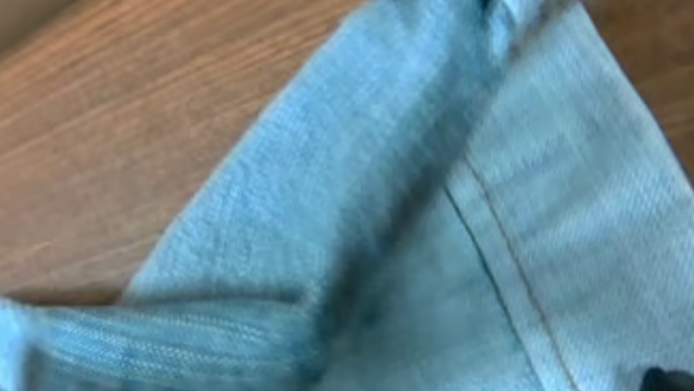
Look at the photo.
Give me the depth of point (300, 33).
0.150 meters.
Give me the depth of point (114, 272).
0.164 meters.
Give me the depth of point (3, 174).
0.193 meters.
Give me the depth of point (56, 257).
0.175 meters.
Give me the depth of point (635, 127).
0.112 meters.
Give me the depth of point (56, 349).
0.161 meters.
